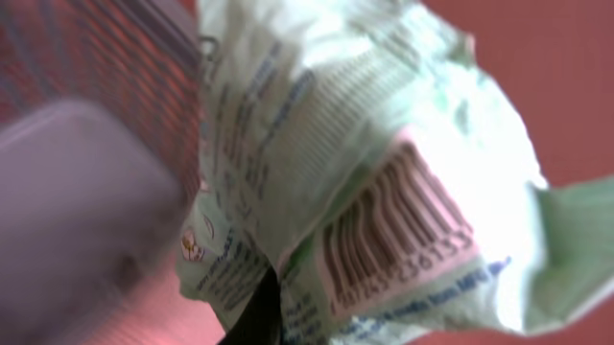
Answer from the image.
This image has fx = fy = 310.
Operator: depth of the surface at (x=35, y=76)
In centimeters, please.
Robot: Roughly 36 cm.
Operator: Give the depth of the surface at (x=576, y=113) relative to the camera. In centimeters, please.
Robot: Roughly 42 cm.
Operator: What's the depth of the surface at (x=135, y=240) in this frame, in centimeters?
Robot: Roughly 40 cm.
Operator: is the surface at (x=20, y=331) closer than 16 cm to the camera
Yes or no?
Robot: No.
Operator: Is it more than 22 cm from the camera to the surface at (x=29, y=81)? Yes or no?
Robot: Yes.
